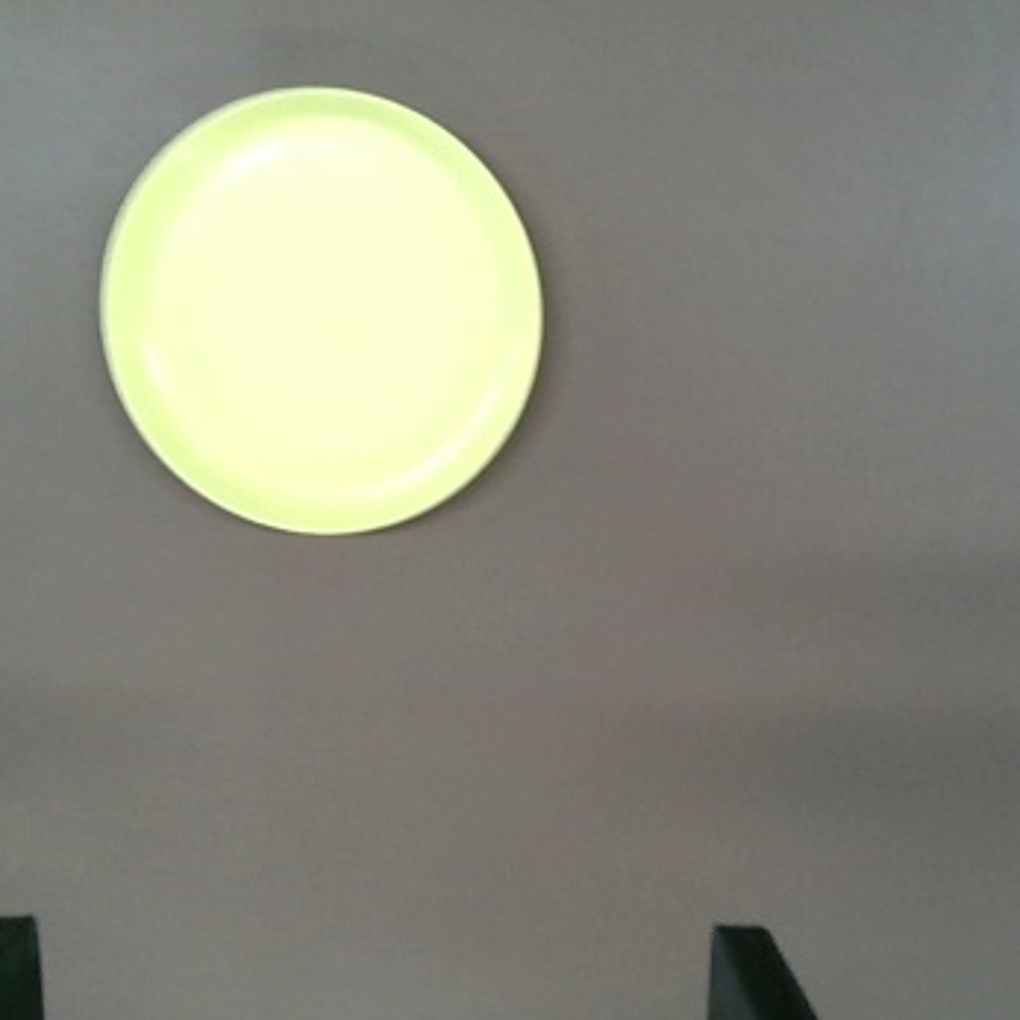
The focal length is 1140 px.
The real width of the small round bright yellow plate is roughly 0.19 meters.
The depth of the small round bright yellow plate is 0.49 meters.
